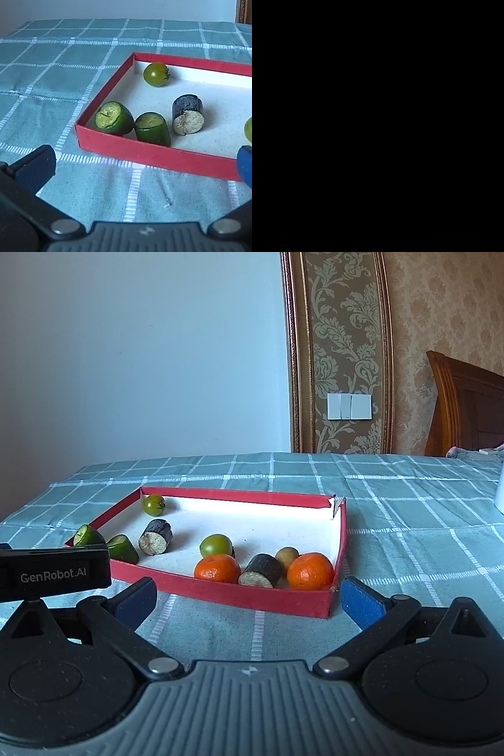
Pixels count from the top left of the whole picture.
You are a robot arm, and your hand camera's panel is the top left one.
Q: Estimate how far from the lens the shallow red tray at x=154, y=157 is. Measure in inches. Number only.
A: 10.1
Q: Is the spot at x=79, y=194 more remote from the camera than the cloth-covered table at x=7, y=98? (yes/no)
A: no
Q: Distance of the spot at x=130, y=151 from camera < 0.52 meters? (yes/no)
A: yes
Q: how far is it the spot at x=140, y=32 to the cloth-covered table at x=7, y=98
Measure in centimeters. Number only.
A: 33.8
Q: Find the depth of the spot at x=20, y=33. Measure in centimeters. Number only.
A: 62.2
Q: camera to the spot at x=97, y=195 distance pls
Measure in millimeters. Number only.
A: 245
